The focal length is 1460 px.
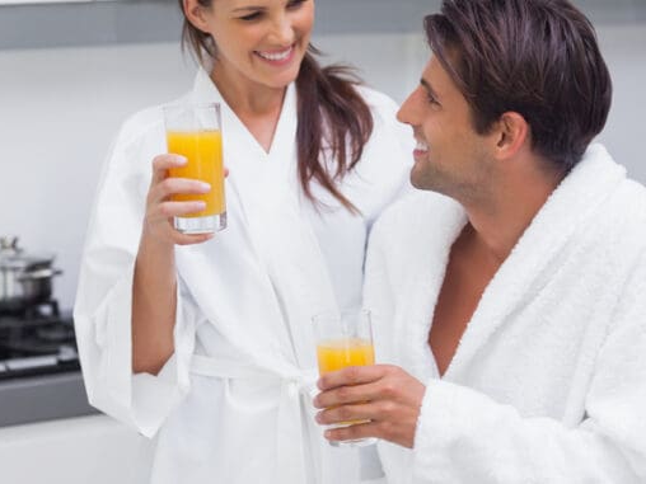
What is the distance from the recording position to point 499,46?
75.7 inches

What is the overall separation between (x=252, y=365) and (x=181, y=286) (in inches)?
6.6

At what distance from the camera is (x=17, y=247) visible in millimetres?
3147

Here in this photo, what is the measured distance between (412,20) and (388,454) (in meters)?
1.37

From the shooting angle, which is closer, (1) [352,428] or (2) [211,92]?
(1) [352,428]

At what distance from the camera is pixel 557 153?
2.01 metres

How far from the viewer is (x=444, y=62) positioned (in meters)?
1.99

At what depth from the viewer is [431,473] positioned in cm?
190

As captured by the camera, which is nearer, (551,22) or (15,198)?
(551,22)

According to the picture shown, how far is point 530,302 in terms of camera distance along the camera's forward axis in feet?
6.65

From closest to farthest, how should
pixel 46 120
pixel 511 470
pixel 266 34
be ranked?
1. pixel 511 470
2. pixel 266 34
3. pixel 46 120

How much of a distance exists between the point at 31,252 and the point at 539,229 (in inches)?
58.3

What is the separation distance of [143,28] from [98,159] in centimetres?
37

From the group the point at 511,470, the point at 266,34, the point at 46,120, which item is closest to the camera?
the point at 511,470

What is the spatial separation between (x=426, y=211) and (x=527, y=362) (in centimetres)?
34

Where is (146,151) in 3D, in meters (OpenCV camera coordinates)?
(-0.28, -0.14, 2.31)

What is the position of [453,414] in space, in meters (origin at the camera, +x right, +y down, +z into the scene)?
(0.17, 0.22, 1.88)

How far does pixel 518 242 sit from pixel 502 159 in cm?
13

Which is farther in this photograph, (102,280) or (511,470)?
(102,280)

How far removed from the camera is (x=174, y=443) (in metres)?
2.31

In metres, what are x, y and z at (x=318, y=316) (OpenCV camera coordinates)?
(-0.01, 0.10, 1.89)

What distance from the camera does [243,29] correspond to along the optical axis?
2236 millimetres

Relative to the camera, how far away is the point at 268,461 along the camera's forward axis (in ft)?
7.51
